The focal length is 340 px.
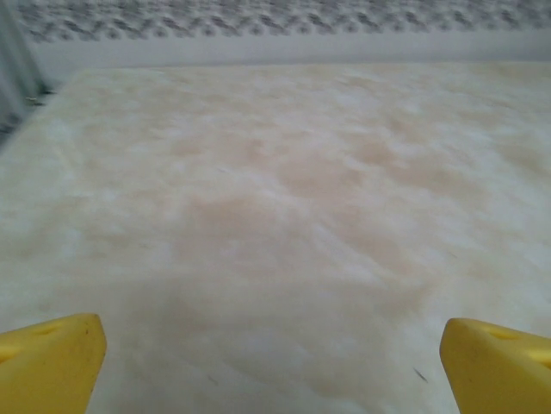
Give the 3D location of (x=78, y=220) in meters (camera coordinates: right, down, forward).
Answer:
(-0.144, 0.008, 0.253)

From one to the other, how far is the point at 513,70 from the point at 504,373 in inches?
19.21

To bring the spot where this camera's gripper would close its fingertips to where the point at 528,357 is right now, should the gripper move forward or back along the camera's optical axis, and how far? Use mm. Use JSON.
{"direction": "back", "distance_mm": 25}

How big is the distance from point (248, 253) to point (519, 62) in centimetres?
46.2

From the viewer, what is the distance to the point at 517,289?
0.678 ft

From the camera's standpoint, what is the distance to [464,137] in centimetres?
32.3

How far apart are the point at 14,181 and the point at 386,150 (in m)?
0.328

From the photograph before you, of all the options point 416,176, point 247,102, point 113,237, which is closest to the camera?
point 113,237

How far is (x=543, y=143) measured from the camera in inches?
12.36

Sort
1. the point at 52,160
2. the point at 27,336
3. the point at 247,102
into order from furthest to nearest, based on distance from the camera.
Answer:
the point at 247,102, the point at 52,160, the point at 27,336

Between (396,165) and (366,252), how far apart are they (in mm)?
105

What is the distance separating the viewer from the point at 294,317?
0.196 metres

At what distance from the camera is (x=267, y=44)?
1.427 ft

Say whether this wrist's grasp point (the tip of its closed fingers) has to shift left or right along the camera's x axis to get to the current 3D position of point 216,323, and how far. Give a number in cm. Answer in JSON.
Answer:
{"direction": "left", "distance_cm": 3.1}

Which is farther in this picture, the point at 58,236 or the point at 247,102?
the point at 247,102

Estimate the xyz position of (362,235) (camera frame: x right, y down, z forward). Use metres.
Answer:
(0.065, 0.018, 0.240)

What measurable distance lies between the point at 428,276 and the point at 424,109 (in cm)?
21.8

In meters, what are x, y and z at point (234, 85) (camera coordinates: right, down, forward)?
(-0.042, -0.148, 0.405)

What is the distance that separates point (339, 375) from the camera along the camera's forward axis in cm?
17.3

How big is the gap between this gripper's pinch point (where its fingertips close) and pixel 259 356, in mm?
98

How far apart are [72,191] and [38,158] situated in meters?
0.069

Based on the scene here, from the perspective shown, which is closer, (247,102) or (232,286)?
(232,286)

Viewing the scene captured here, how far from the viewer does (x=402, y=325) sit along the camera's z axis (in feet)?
0.629

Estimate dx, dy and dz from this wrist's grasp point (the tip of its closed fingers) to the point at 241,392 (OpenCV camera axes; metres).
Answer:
(-0.015, 0.057, 0.075)

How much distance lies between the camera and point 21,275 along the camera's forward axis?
0.717 ft

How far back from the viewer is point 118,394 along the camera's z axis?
0.552ft

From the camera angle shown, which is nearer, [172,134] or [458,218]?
[458,218]
